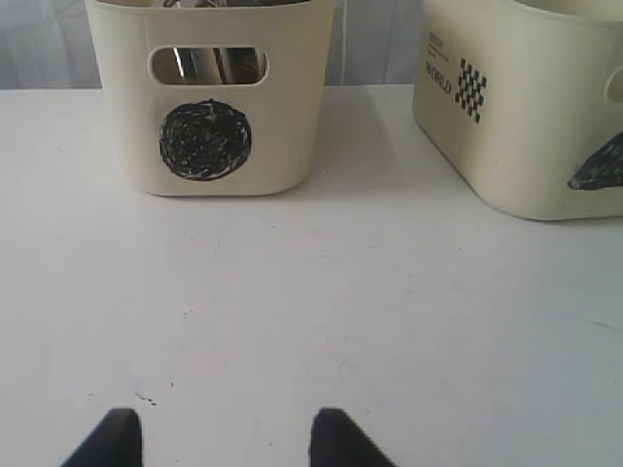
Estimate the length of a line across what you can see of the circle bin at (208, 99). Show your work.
Actual size ≈ 15.4 cm
Edges: (108, 98), (321, 98)
Apparent size = 321 - 108 = 213 px
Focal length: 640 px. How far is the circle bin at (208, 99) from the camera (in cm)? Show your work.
Depth = focal length · actual size / apparent size = 640 · 15.4 / 213 = 46.3 cm
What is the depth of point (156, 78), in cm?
43.5
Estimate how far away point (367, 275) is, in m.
0.418
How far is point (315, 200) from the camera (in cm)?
49.7
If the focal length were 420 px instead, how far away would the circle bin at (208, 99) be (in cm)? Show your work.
Depth = focal length · actual size / apparent size = 420 · 15.4 / 213 = 30.4 cm
